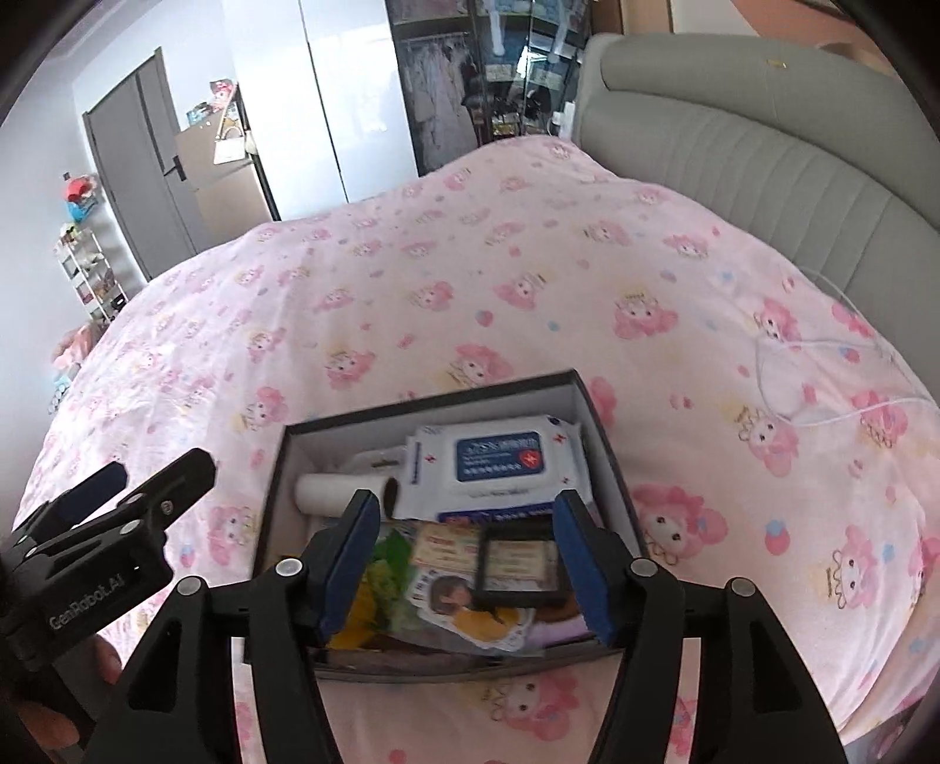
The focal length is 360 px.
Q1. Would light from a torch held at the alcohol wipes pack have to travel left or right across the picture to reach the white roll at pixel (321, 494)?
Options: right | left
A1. left

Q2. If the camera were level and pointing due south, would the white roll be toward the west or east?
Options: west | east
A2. east

